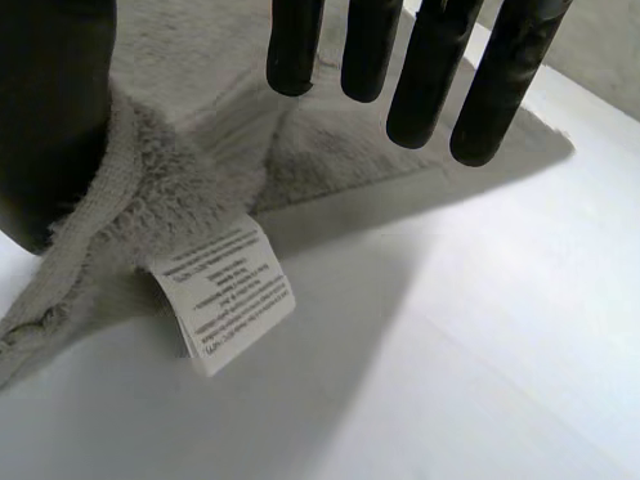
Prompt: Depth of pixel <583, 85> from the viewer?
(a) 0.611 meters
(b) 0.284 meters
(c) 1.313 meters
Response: a

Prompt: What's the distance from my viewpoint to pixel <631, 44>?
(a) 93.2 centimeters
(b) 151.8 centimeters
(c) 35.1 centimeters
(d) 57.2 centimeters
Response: d

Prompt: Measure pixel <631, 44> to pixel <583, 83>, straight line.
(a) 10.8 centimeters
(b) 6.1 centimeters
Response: b

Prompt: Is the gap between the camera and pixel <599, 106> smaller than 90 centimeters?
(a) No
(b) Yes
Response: b

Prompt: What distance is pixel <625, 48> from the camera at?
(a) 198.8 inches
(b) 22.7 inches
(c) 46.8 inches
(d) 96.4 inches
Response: b

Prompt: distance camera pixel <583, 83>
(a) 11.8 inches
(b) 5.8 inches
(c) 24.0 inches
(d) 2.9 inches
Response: c

